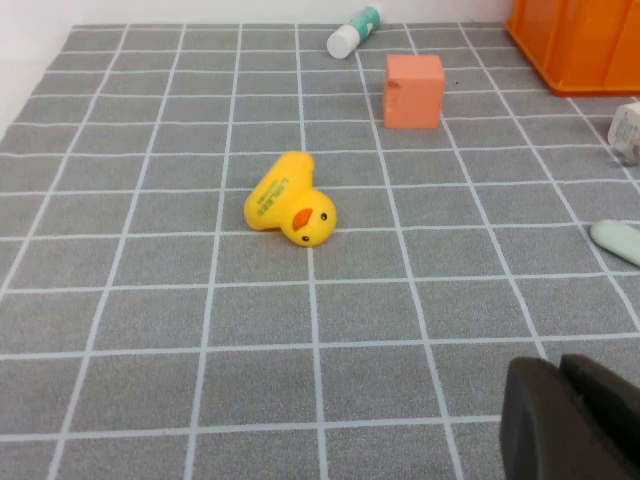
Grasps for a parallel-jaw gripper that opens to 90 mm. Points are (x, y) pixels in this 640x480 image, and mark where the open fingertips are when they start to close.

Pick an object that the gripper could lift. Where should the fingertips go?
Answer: [[225, 223], [355, 219]]

